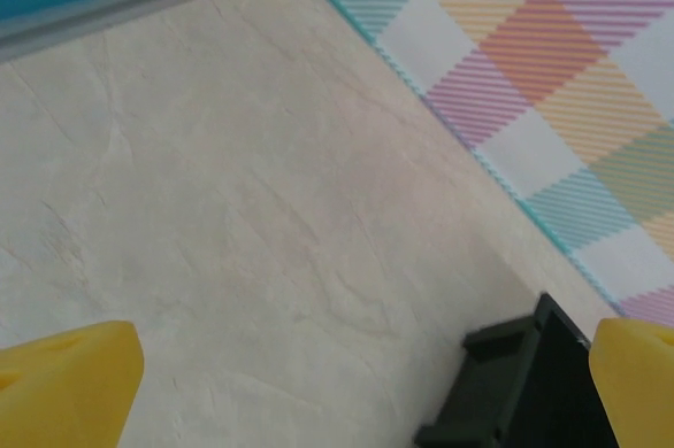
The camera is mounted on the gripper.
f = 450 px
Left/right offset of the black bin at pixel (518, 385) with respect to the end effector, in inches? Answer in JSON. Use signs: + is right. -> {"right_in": 4.0}
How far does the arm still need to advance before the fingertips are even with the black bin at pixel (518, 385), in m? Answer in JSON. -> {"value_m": 0.134}
